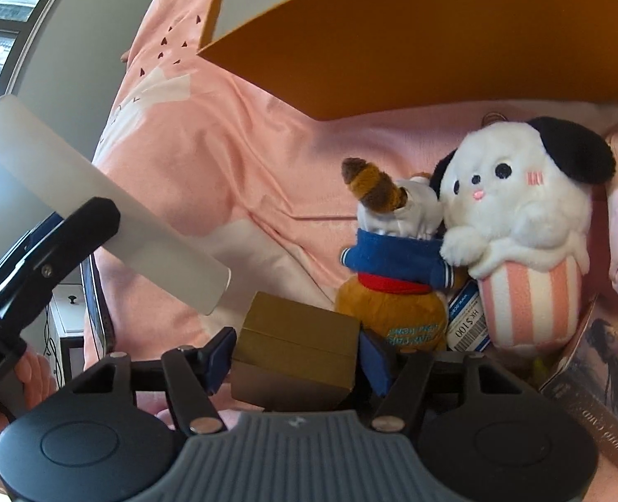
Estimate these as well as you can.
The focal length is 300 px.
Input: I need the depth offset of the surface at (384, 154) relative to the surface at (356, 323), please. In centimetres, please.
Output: The gap is 6.5 cm.
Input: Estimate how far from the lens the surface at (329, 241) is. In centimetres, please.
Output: 21.4 cm, roughly.
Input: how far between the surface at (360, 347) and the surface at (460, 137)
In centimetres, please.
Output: roughly 14.0 cm
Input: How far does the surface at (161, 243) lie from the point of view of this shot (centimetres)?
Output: Approximately 12.9 cm.
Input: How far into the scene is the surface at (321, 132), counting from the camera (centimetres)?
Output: It's 22.8 cm away.
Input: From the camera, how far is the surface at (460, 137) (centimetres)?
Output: It's roughly 16.9 cm from the lens.
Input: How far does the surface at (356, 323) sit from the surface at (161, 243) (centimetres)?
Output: Close to 9.4 cm.
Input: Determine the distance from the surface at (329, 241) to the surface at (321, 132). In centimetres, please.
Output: Best guess: 8.5 cm.
